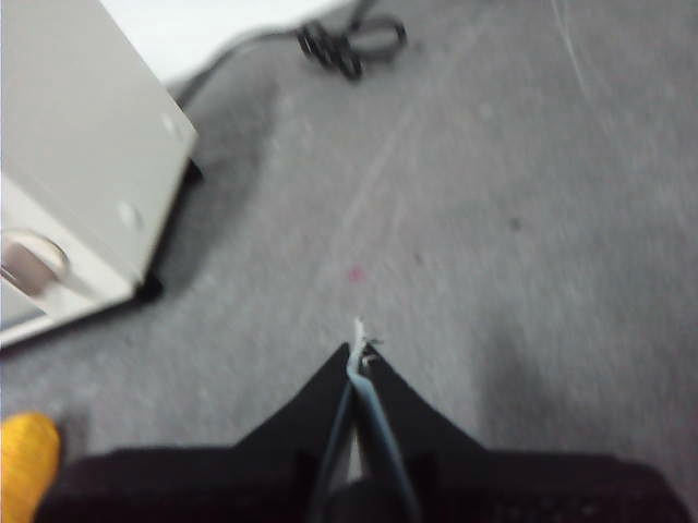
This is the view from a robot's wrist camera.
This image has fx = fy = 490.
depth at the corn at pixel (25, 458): 10 inches
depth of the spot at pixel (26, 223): 10 inches
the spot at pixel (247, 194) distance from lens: 15 inches
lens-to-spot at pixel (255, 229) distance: 14 inches
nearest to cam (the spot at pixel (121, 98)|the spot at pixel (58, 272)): the spot at pixel (58, 272)
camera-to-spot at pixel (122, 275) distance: 12 inches
